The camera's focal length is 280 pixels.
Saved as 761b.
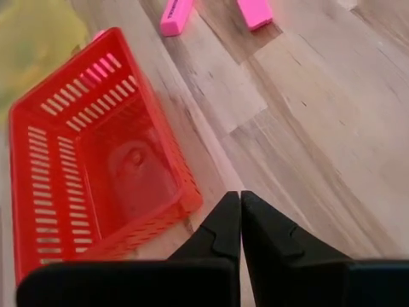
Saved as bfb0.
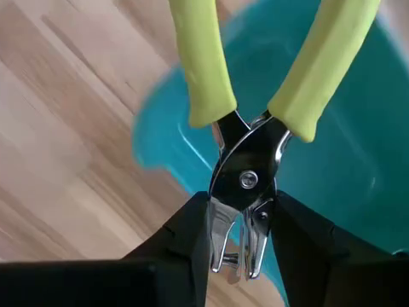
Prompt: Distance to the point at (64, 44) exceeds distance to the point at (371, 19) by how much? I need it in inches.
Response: 5.2

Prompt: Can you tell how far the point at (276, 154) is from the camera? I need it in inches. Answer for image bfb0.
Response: 3.6

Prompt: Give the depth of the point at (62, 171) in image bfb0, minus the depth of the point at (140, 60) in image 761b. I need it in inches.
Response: -1.7

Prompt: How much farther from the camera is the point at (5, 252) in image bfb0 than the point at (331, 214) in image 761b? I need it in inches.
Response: 3.7

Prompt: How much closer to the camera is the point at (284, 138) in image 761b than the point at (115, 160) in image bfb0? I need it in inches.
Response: 1.9

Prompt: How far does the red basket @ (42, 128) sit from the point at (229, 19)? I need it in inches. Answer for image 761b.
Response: 7.3

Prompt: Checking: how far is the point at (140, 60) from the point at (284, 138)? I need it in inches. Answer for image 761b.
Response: 6.7

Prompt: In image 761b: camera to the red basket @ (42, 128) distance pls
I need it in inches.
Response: 9.3

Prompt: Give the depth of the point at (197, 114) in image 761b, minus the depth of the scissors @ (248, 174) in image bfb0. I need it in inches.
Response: 5.1

